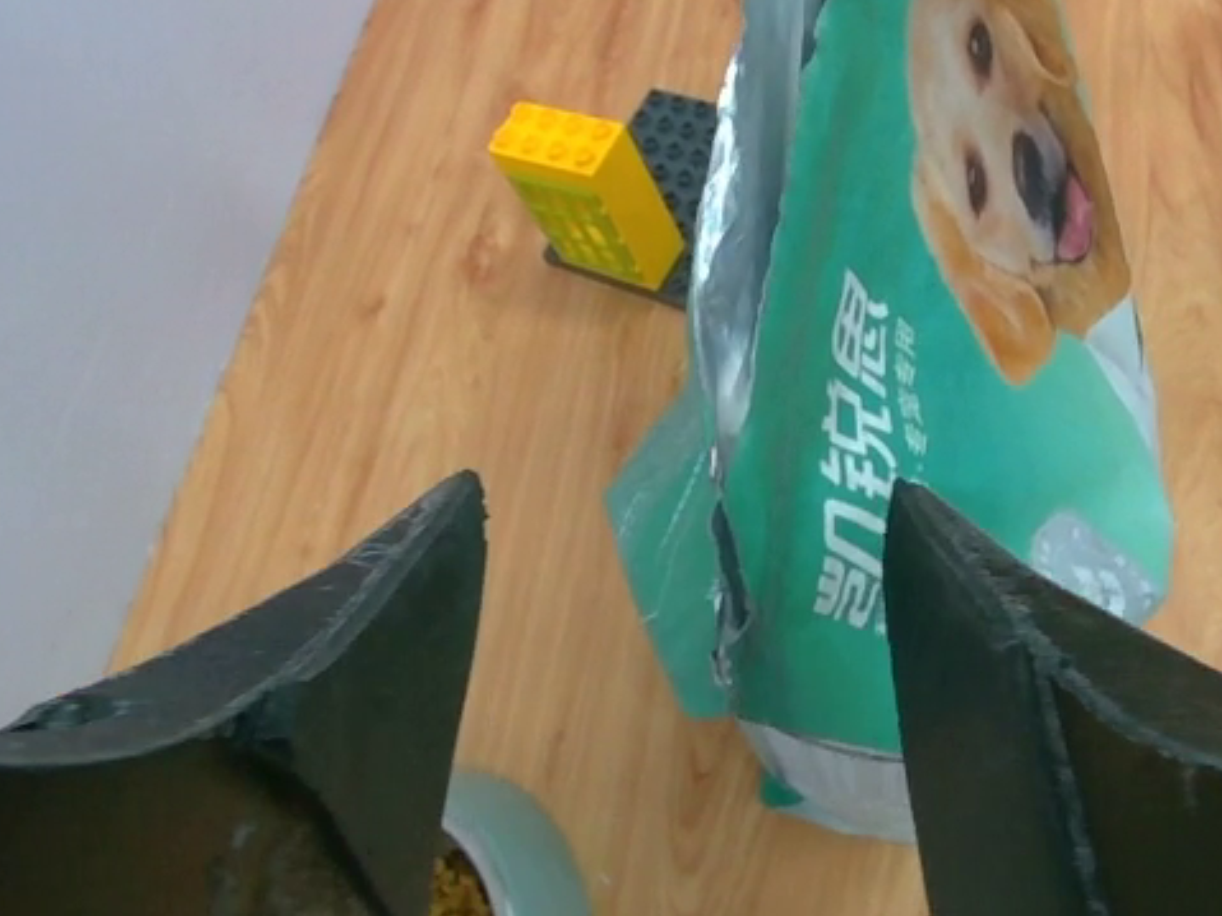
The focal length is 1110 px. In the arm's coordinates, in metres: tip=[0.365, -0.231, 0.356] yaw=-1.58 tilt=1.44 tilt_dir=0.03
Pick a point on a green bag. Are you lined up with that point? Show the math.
Green bag: pixel (924, 353)
Spot straight below the gripper: (715, 546)
Error right in the image ≈ 0.031 m
Error up in the image ≈ 0.054 m
Image right, in the arm's axes = (cos(yaw), sin(yaw)) = (cos(-1.58), sin(-1.58)) = (-0.009, -1.000)
Image up, in the arm's axes = (-sin(yaw), cos(yaw)) = (1.000, -0.009)
Move = error right × image right + error up × image up = 0.031 × (-0.009, -1.000) + 0.054 × (1.000, -0.009) = (0.054, -0.031) m
Goal = tip + move = (0.365, -0.231) + (0.054, -0.031) = (0.419, -0.262) m
Distance to move = √(0.054² + (-0.031)²) = 0.062 m
Lined up (within 0.02 m)? 0.062 ≥ 0.02, so no
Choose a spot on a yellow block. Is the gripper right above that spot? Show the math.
Yellow block: pixel (565, 154)
Spot straight below the gripper: (715, 546)
Error right in the image ≈ -0.133 m
Error up in the image ≈ 0.294 m
Image right, in the arm's axes = (cos(yaw), sin(yaw)) = (cos(-1.58), sin(-1.58)) = (-0.009, -1.000)
Image up, in the arm's axes = (-sin(yaw), cos(yaw)) = (1.000, -0.009)
Move = error right × image right + error up × image up = -0.133 × (-0.009, -1.000) + 0.294 × (1.000, -0.009) = (0.295, 0.130) m
Goal = tip + move = (0.365, -0.231) + (0.295, 0.130) = (0.660, -0.101) m
Distance to move = √(0.295² + 0.130²) = 0.322 m
Lined up (within 0.02 m)? 0.322 ≥ 0.02, so no
